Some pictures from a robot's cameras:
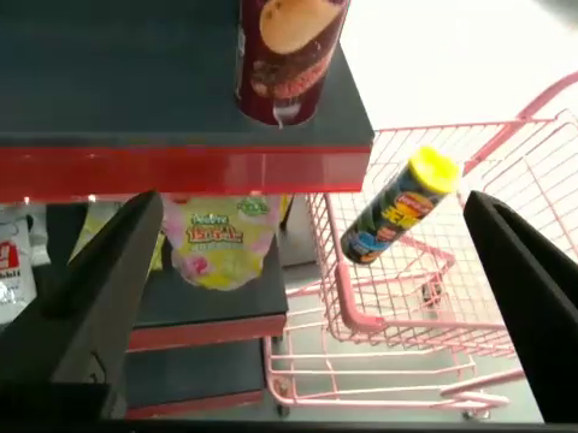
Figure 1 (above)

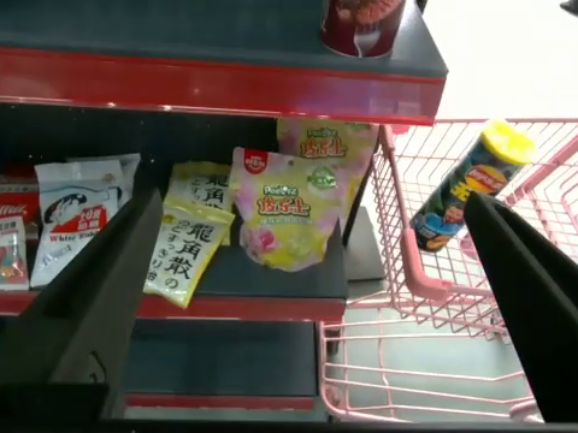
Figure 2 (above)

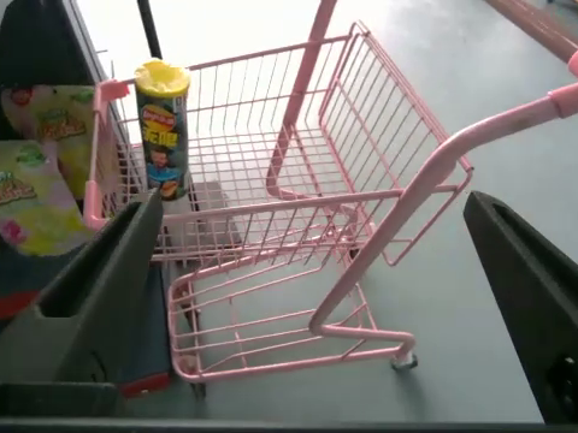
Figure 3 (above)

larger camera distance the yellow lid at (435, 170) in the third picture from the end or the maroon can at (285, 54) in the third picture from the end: the yellow lid
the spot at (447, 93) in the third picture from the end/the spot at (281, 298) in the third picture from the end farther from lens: the spot at (447, 93) in the third picture from the end
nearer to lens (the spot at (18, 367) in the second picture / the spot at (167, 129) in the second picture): the spot at (18, 367) in the second picture
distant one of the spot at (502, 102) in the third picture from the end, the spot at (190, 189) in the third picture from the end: the spot at (502, 102) in the third picture from the end
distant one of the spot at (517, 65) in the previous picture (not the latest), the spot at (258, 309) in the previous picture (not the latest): the spot at (517, 65) in the previous picture (not the latest)
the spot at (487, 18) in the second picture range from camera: 2.635 m
